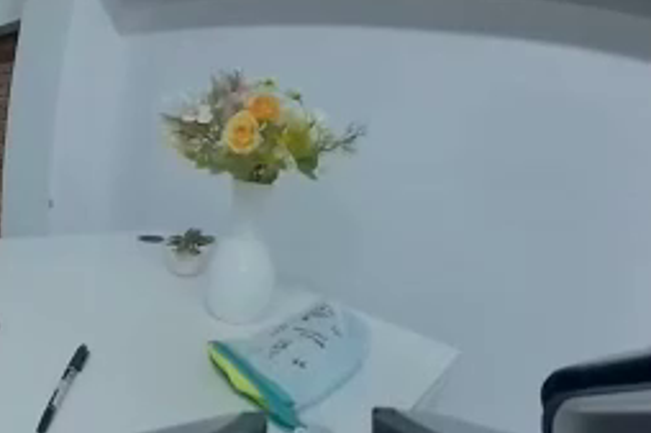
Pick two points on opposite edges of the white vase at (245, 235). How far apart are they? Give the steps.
Physical span ≈ 19.3 cm
Opposite edges: (237, 322), (250, 182)
Span in the image = √((250 − 237)² + (322 − 182)²) = 141 px
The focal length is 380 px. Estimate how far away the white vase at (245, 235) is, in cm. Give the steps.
Depth = focal length × physical span / span in the image = 380 × 19.3 / 141 = 52.0 cm
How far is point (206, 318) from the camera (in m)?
0.528
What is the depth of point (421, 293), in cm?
79.9
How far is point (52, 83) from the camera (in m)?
1.033
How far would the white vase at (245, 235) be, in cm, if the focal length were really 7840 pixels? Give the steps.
Depth = focal length × physical span / span in the image = 7840 × 19.3 / 141 = 1073.1 cm
